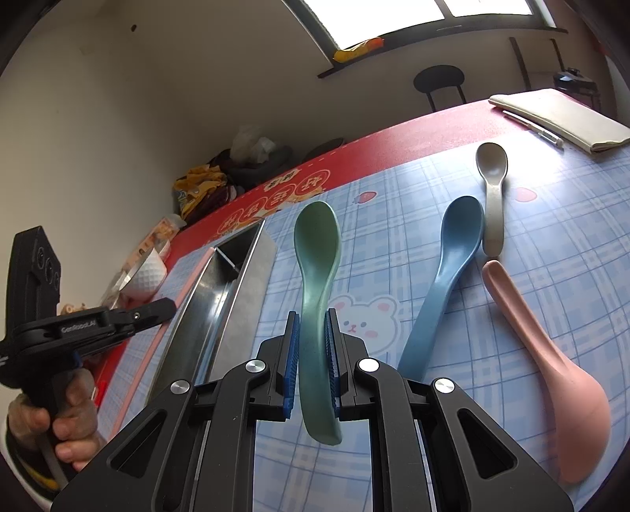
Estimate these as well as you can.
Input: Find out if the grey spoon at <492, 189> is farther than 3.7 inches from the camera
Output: Yes
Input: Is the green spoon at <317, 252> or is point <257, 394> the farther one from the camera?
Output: The green spoon at <317, 252>
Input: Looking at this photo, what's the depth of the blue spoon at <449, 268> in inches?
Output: 5.4 inches
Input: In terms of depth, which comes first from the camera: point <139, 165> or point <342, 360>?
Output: Point <342, 360>
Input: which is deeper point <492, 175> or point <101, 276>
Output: Point <101, 276>
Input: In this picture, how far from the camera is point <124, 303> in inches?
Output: 18.5 inches
